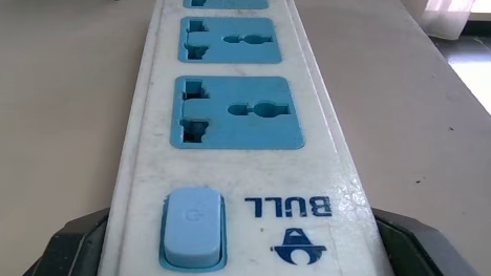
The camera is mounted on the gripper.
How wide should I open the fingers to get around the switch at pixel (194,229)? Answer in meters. 0.011 m
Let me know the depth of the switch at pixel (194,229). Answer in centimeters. 7.9 cm
